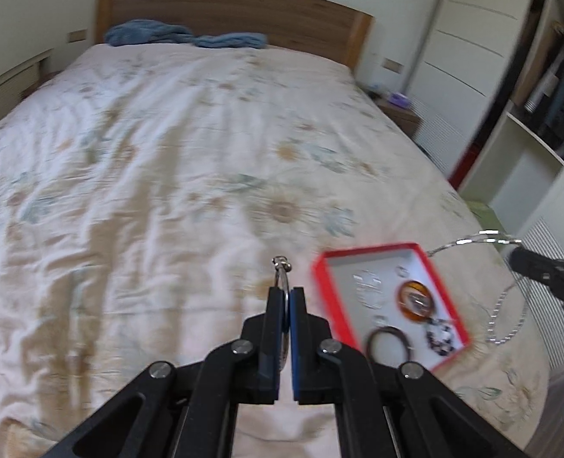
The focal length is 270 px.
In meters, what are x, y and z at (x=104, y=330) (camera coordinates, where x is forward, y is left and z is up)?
(0.253, 0.218, -0.125)

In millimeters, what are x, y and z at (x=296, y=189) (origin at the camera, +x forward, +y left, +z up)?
(497, -26, 75)

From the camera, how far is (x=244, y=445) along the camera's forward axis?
20.1cm

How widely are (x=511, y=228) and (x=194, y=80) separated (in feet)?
6.976

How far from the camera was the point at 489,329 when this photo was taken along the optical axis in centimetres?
35.0

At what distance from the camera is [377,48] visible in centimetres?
156.8

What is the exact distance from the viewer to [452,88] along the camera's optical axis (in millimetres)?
1315

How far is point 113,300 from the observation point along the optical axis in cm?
28.2

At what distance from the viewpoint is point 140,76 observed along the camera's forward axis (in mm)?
809

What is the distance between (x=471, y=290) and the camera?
0.406m

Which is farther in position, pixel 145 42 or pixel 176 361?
pixel 145 42

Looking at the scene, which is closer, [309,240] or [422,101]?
[309,240]

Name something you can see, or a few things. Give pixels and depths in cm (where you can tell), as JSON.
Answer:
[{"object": "dark ring band", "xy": [386, 342]}, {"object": "red-rimmed white jewelry box", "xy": [322, 264], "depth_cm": 34.2}, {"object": "bed", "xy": [139, 175], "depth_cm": 40.2}, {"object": "amber bangle", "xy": [415, 301]}, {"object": "wooden headboard", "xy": [229, 7], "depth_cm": 119.6}]

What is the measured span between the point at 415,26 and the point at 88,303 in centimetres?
238.7

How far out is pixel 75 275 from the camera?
0.271m

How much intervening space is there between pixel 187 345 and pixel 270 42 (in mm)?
1766

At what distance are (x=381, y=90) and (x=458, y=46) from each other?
74.3 cm

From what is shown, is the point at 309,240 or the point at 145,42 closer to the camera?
the point at 309,240
